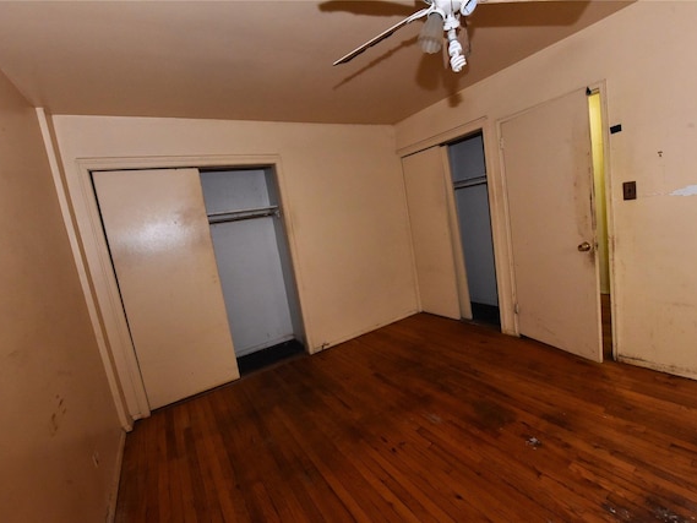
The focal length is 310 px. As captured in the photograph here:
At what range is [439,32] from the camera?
118cm

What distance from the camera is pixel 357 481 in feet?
5.42

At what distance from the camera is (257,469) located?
1873mm

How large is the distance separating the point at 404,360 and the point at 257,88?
2.60 metres

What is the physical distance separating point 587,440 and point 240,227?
139 inches

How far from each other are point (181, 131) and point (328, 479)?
9.38ft

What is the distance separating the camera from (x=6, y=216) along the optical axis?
4.78ft

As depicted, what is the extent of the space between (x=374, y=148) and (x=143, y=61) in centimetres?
242

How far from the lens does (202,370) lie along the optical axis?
9.57 ft

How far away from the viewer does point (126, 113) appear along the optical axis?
2.48 meters

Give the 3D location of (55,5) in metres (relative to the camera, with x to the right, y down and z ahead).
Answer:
(-1.23, -1.08, 1.36)

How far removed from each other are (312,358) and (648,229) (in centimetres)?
299

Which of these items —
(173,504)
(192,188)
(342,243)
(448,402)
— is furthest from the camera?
(342,243)

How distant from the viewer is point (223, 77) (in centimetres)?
214

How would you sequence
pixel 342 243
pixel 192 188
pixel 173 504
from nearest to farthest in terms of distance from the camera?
pixel 173 504 → pixel 192 188 → pixel 342 243

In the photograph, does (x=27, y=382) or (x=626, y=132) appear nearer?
(x=27, y=382)

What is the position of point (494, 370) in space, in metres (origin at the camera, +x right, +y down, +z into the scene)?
(1.19, 0.89, 2.46)

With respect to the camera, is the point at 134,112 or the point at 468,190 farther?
the point at 468,190

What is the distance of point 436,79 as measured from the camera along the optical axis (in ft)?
8.49

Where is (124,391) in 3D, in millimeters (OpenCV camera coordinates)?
(-1794, 1046, 2575)

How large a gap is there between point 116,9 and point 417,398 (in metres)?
2.77

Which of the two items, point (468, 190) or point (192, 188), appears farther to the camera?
point (468, 190)

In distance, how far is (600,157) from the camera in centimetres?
348
